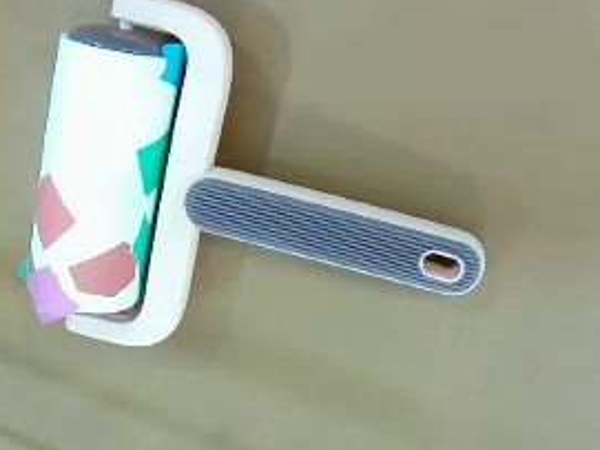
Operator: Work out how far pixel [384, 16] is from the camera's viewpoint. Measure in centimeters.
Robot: I'd say 29.5 cm.
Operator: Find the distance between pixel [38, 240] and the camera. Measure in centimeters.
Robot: It's roughly 30.0 cm from the lens.
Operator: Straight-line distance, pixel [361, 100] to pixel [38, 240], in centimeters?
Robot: Somewhere around 13.4 cm.
